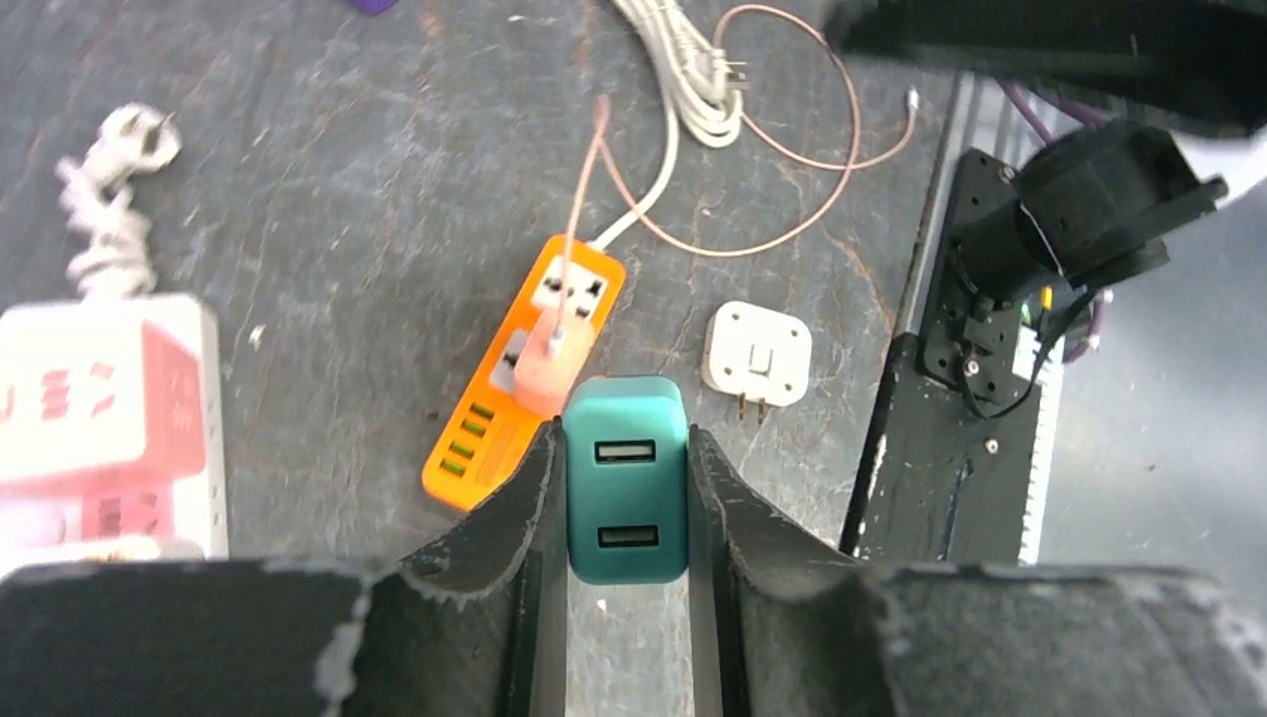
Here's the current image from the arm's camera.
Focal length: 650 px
- Turn the photo upside down with a half-turn. Is the white adapter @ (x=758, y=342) then to the right or left of the orange power strip?
- left
- A gripper starting at the camera moves straight at a fixed speed. Which of the orange power strip or the teal two-port USB charger plug takes more time to reach?
- the orange power strip
- Which way should a wrist camera swing, right or left, to re-center its view from the orange power strip to the white adapter?
- right
- Which of the white adapter or the teal two-port USB charger plug would a ball rolled straight from the camera at constant speed take longer to hit, if aimed at each in turn?
- the white adapter
- Reading the image from its top edge downward, does the orange power strip come before the white adapter?
- no
